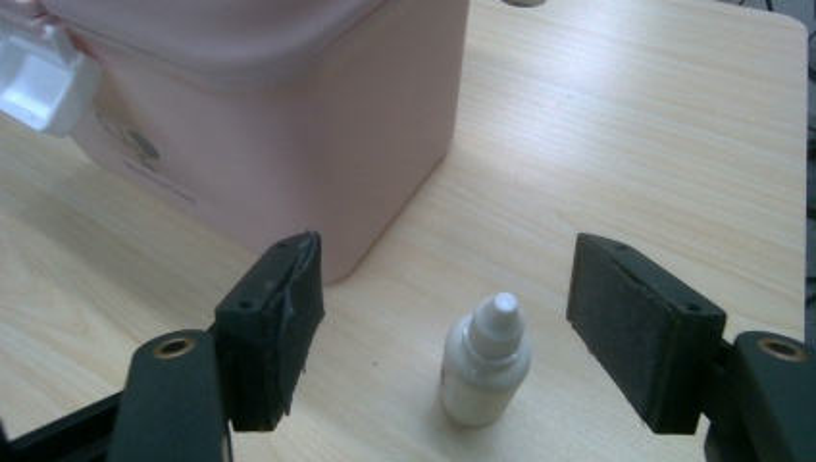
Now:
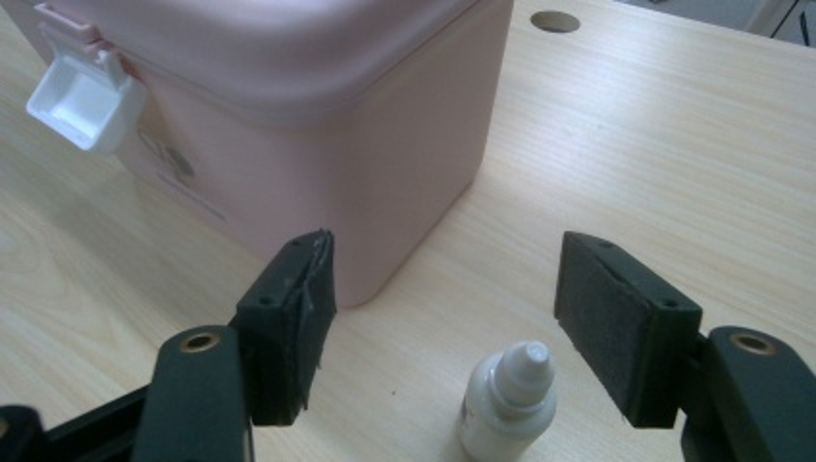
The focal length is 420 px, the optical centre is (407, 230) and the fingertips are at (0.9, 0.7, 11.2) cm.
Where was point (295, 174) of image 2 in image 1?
[259, 145]
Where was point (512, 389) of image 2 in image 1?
[485, 343]
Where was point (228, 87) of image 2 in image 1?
[181, 53]
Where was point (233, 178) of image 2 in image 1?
[198, 155]
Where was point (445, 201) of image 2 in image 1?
[418, 175]
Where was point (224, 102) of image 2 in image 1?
[179, 71]
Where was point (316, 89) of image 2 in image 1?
[273, 50]
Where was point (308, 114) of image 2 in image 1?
[266, 77]
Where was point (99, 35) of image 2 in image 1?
[43, 9]
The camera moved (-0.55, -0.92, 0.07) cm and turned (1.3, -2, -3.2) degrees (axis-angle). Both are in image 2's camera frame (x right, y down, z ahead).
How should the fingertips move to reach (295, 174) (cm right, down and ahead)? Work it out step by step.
Same point in image 1: (259, 145)
Lens distortion: small
Corrected for the turn = (259, 145) rotated by (-1.3, 2, 3.2) degrees = (281, 148)
Parallax in y = 148 - 174 = -26 px
Pixels from centre = 148 - 230 = -82 px
Depth = (focal length · move down - pixels from centre · move ahead) / parallax = (420 · (-0.92) - (-82) · 0.07) / (-26) = (-386.4 - (-5.74)) / (-26) = -380.66 / (-26) = 14.6 cm
Right of the camera = (x - centre x) · depth / focal length = (295 - 407) · 14.6 / 420 = -3.9 cm
Down from the camera = (y - centre y) · depth / focal length = (174 - 230) · 14.6 / 420 = -1.9 cm
Offset = (right, down, depth) - fingertips = (-3.9, -1.9, 14.6) - (0.9, 0.7, 11.2) = (-4.8, -2.6, 3.4) cm
If I closed now, would that point be between the fingertips? no
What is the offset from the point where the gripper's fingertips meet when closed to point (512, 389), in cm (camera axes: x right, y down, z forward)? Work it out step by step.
Same point in image 1: (485, 343)
Lens distortion: small
Corrected for the turn = (485, 343) rotated by (-1.3, 2, 3.2) degrees = (494, 359)
Parallax in y = 359 - 389 = -30 px
Pixels from centre = 359 - 230 = 129 px
Depth = (focal length · move down - pixels from centre · move ahead) / parallax = (420 · (-0.92) - 129 · 0.07) / (-30) = (-386.4 - 9.03) / (-30) = -395.43 / (-30) = 13.2 cm
Right of the camera = (x - centre x) · depth / focal length = (512 - 407) · 13.2 / 420 = 3.3 cm
Down from the camera = (y - centre y) · depth / focal length = (389 - 230) · 13.2 / 420 = 5.0 cm
Offset = (right, down, depth) - fingertips = (3.3, 5.0, 13.2) - (0.9, 0.7, 11.2) = (2.4, 4.3, 2.0) cm
If I closed now, would that point be between the fingertips? no
